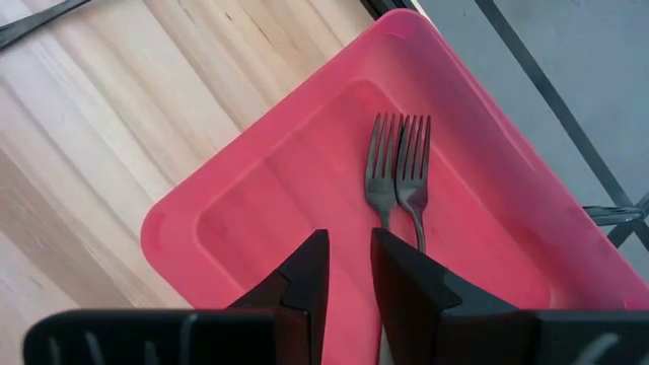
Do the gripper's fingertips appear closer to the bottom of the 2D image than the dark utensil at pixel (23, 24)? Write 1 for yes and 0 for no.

1

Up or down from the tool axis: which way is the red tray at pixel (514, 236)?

down

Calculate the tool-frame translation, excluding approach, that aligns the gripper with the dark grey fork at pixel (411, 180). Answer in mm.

right 52 millimeters, down 23 millimeters

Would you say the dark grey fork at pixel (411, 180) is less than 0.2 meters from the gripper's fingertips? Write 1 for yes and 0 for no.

1

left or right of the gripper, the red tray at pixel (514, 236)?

right

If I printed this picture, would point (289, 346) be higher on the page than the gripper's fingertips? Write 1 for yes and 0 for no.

0

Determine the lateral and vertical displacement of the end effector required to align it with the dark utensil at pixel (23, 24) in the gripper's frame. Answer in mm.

left 190 millimeters, up 77 millimeters

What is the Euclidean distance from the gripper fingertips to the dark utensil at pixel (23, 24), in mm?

~238 millimeters

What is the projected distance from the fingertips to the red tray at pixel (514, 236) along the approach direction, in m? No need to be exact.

~0.12 meters

